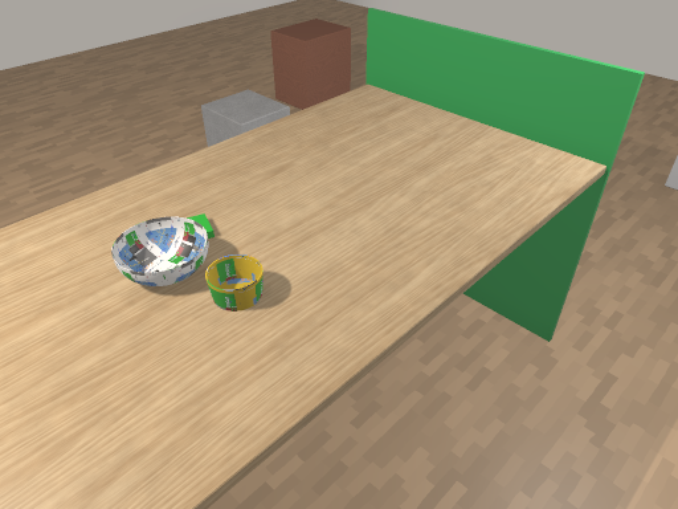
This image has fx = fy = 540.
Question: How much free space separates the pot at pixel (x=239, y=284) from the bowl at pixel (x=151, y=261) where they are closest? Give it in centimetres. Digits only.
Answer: 3

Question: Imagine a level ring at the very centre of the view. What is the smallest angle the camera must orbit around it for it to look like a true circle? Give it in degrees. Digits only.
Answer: 52

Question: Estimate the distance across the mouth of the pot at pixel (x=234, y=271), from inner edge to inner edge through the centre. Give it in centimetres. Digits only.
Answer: 12

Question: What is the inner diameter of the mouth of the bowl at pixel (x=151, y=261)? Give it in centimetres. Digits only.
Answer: 21

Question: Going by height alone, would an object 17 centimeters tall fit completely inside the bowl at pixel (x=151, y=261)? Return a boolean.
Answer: false

